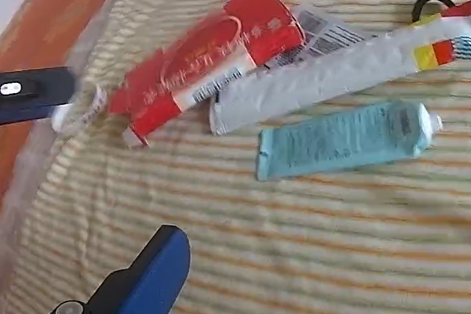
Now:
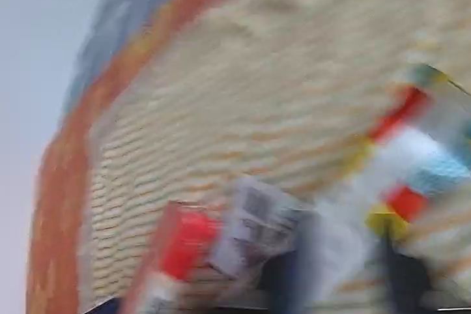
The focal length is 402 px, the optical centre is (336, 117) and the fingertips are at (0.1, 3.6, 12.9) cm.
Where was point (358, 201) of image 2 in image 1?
[414, 39]
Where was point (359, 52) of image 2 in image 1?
out of view
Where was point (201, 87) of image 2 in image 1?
out of view
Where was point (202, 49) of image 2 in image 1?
out of view
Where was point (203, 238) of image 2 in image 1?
[284, 16]
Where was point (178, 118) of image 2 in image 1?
out of view
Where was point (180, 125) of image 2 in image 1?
out of view
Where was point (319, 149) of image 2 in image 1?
[371, 4]
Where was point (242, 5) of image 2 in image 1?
out of view
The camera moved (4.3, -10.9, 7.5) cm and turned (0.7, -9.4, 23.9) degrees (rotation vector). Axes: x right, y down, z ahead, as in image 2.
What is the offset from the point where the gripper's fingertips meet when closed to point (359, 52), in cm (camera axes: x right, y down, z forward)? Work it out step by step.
Match in image 1: out of view, so can't triangulate
Depth ≈ 21.4 cm
Right of the camera = (x − centre x) × depth / focal length = (359 − 336) × 21.4 / 402 = 1.2 cm
Down from the camera = (y − centre y) × depth / focal length = (52 − 117) × 21.4 / 402 = -3.5 cm
From the fingertips = (right, down, depth) − fingertips = (1.2, -3.5, 21.4) − (0.1, 3.6, 12.9) = (1.1, -7.1, 8.5) cm
Would closing now pinch that exact spot? no
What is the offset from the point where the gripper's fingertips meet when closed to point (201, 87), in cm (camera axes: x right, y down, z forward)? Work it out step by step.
Match in image 1: out of view, so can't triangulate
Depth ≈ 29.9 cm
Right of the camera ≈ -10.4 cm
Down from the camera ≈ -2.3 cm
From the fingertips = (right, down, depth) − fingertips = (-10.4, -2.3, 29.9) − (0.1, 3.6, 12.9) = (-10.5, -5.9, 17.0) cm
Would closing now pinch that exact spot? no
